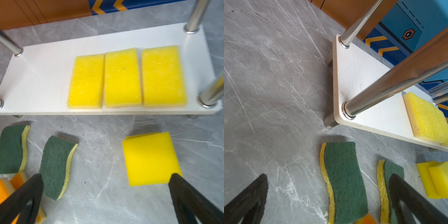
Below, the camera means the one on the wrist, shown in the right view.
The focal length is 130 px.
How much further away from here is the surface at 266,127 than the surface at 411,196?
11.2cm.
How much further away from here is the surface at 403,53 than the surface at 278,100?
37.6cm.
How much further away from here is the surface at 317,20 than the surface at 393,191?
27.9cm.
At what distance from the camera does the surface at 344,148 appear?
23.1cm.
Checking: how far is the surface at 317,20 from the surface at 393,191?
42.8cm.
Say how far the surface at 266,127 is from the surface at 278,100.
4.8cm.
